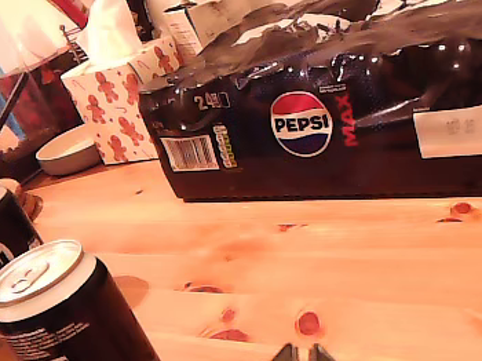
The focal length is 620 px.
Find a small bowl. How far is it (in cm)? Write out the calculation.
Pixel: (70, 152)
Endpoints: (41, 165), (93, 142)
Apparent size = √((93 - 41)² + (165 - 142)²) = 57 px
Physical size ≈ 7.7 cm
Distance from the camera = focal length · physical size / apparent size = 620 · 7.7 / 57 = 83.8 cm
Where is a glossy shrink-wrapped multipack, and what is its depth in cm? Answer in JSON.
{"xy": [431, 83], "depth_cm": 44.2}
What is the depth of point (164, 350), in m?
0.44
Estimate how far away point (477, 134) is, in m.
0.44
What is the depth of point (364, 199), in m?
0.53
